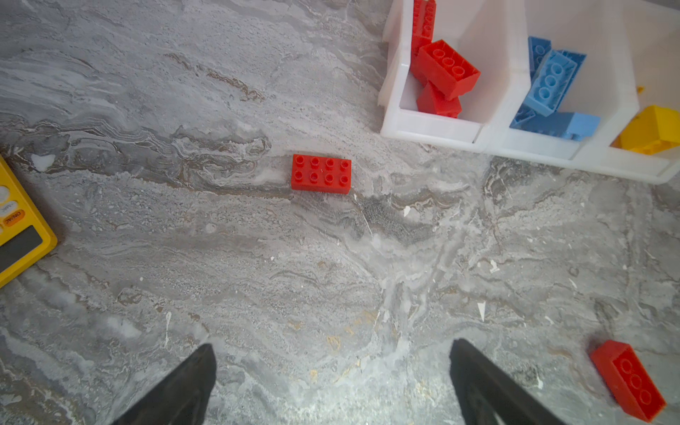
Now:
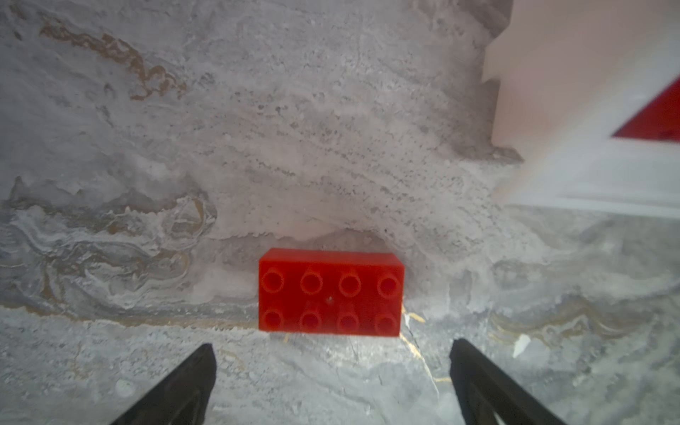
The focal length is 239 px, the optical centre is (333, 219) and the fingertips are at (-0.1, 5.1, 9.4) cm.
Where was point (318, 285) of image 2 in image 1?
[317, 164]
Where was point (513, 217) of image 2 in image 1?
[396, 155]
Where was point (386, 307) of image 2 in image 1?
[344, 173]
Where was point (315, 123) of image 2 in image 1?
[315, 115]
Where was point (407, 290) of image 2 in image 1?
[354, 182]
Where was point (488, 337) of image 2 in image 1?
[391, 206]
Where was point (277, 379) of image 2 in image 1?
[293, 224]
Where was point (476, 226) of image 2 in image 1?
[381, 158]
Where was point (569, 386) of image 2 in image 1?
[431, 231]
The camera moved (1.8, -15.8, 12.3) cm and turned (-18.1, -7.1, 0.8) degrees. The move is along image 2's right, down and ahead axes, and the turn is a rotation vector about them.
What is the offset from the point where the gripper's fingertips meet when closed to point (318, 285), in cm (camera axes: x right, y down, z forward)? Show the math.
In image 1: (317, 164)
Lens distortion: small
Without the rotation = (317, 164) rotated by (18.1, 7.1, -0.8) degrees = (345, 75)
Shift in y = 75 − 285 = -210 px
Pixels from centre = 75 − 219 = -144 px
Depth = (focal length × move down − pixels from centre × move ahead) ÷ shift = (239 × (-15.8) − (-144) × 12.3) ÷ (-210) = (-3776.2 − (-1771.2)) ÷ (-210) = -2005 ÷ (-210) = 9.5 cm
Right of the camera = (x − centre x) × depth ÷ focal length = (318 − 333) × 9.5 ÷ 239 = -0.6 cm
Down from the camera = (y − centre y) × depth ÷ focal length = (285 − 219) × 9.5 ÷ 239 = 2.6 cm
Offset = (right, down, depth) − fingertips = (-0.6, 2.6, 9.5) − (-0.1, 5.1, 9.4) = (-0.5, -2.5, 0.1) cm
Would the fingertips close on that exact spot? no
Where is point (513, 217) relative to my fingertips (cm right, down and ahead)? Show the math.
In image 1: (396, 155)
Lens distortion: small
Without the rotation = (396, 155) rotated by (18.1, 7.1, -0.8) degrees = (440, 56)
Shift in y = 56 − 217 = -161 px
Pixels from centre = 56 − 219 = -163 px
Depth = (focal length × move down − pixels from centre × move ahead) ÷ shift = (239 × (-15.8) − (-163) × 12.3) ÷ (-161) = (-3776.2 − (-2004.9)) ÷ (-161) = -1771.3 ÷ (-161) = 11.0 cm
Right of the camera = (x − centre x) × depth ÷ focal length = (513 − 333) × 11.0 ÷ 239 = 8.3 cm
Down from the camera = (y − centre y) × depth ÷ focal length = (217 − 219) × 11.0 ÷ 239 = -0.1 cm
Offset = (right, down, depth) − fingertips = (8.3, -0.1, 11.0) − (-0.1, 5.1, 9.4) = (8.4, -5.2, 1.6) cm
Would the fingertips close on that exact spot? no
